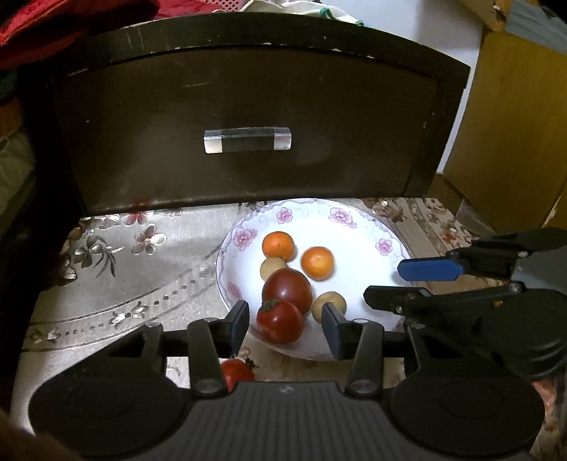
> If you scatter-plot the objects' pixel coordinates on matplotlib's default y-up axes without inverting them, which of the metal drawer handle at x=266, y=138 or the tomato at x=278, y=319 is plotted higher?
The tomato.
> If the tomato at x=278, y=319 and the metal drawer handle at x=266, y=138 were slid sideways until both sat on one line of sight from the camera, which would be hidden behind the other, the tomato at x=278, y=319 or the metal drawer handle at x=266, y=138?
The metal drawer handle.
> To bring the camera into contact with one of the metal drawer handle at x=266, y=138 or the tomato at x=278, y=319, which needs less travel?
The tomato.
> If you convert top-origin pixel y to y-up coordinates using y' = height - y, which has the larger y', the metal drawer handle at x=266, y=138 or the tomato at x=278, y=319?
The metal drawer handle.
